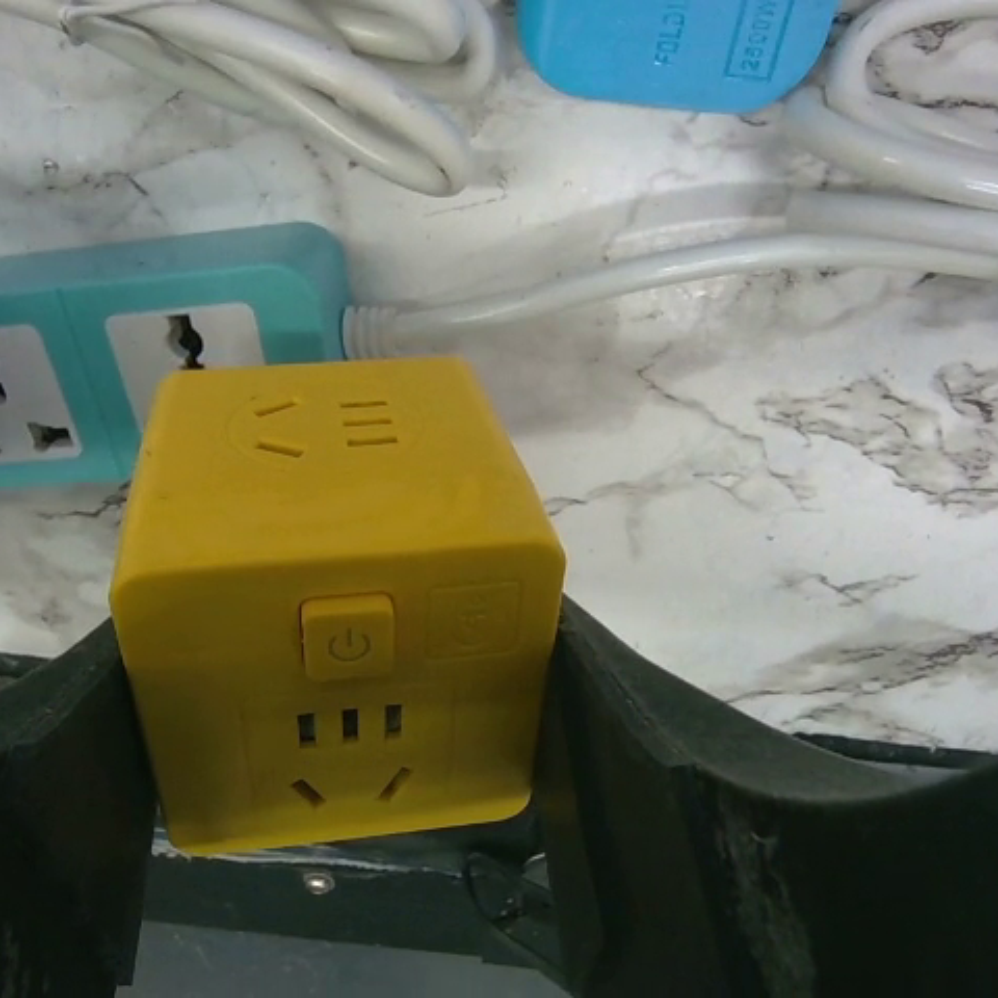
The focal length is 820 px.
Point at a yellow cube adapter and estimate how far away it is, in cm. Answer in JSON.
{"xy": [335, 591], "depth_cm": 10.5}
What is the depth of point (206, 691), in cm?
11.0
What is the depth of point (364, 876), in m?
0.33
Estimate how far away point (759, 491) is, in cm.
21.8
